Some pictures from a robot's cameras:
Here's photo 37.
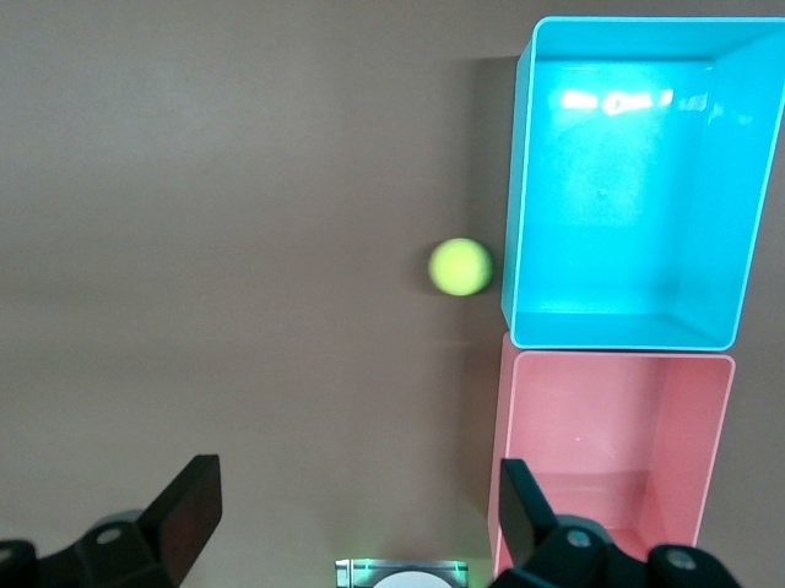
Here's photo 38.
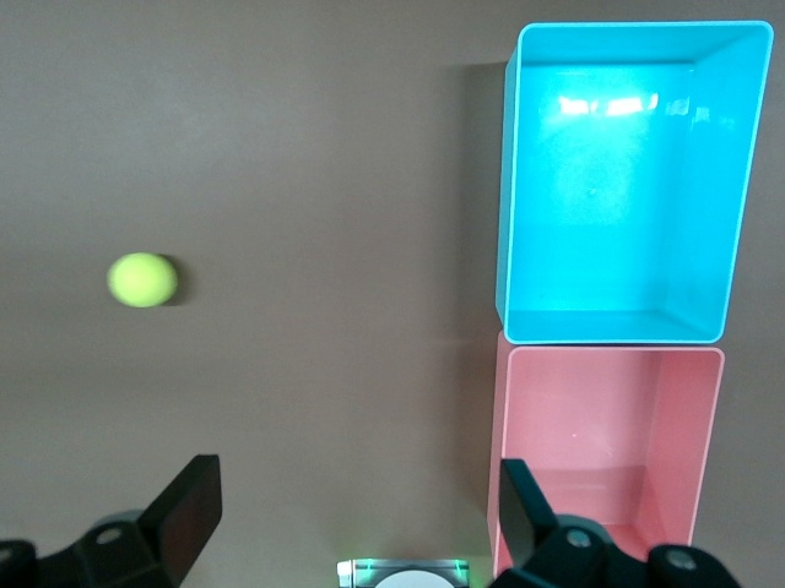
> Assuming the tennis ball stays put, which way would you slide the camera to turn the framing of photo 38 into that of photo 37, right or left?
left
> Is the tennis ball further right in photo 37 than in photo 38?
yes
